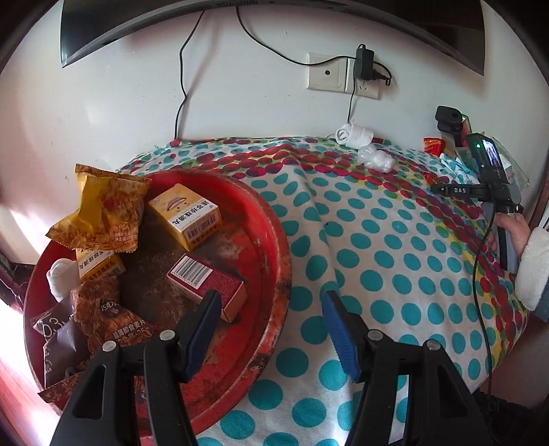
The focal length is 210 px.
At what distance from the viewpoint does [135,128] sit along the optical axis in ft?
1.24

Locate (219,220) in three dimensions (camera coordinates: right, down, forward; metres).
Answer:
(-0.056, -0.018, 0.227)

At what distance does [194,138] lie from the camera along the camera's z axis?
425 millimetres

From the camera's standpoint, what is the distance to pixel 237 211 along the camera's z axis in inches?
9.72

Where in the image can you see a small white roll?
[62, 279]

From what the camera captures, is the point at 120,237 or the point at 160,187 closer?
the point at 120,237

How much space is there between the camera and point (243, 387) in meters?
0.09

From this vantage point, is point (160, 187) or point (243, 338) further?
point (160, 187)

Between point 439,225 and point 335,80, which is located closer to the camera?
point 439,225

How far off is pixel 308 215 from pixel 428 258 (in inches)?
6.26

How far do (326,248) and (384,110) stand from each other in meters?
0.43

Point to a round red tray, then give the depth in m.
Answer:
(279, 247), 0.167 m

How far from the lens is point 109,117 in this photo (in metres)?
0.34

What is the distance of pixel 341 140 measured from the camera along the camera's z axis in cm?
40.3

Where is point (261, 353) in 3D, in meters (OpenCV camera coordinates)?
(-0.005, 0.068, 0.109)

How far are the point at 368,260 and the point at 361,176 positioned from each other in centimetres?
18.3

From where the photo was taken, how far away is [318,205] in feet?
0.88

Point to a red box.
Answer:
(209,287)

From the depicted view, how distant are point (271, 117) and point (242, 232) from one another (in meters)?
0.31

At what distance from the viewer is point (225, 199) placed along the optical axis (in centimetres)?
25.3
